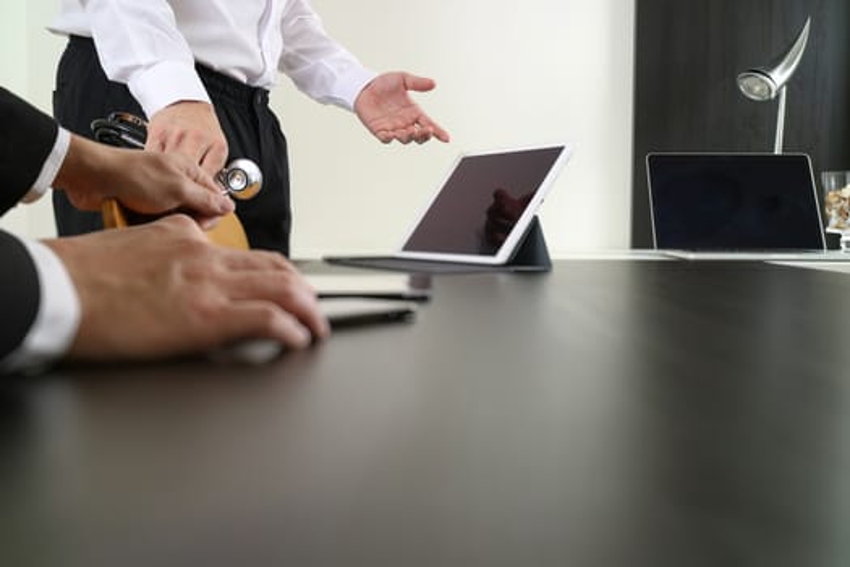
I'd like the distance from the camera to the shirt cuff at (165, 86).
173.0 cm.
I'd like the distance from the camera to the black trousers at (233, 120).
216.0 cm.
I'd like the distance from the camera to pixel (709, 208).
266.5 cm.
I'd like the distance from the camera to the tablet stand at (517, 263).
174.5 cm.
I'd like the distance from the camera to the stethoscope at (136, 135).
166.0 cm.
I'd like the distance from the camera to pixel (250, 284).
101.4 cm.
